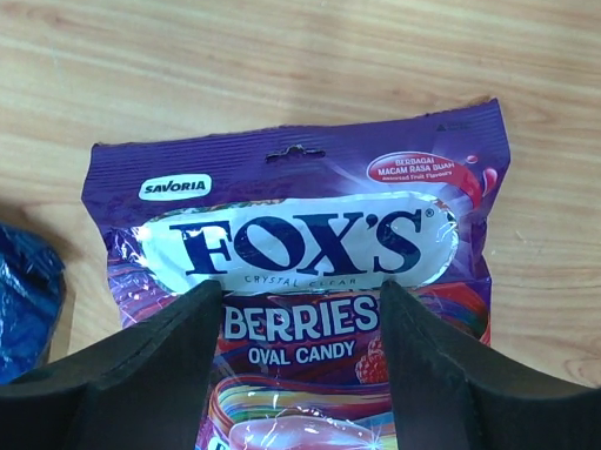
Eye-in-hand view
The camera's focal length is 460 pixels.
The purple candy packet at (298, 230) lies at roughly 5 inches from the camera.
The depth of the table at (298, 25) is 6 inches.
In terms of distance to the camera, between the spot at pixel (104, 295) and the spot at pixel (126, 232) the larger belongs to the spot at pixel (104, 295).
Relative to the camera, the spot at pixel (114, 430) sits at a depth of 3 inches.
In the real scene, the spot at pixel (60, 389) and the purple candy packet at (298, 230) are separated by 3 inches, point to point.
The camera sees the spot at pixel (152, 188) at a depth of 6 inches.
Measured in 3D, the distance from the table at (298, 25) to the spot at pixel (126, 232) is 3 inches.
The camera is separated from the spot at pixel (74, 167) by 7 inches.
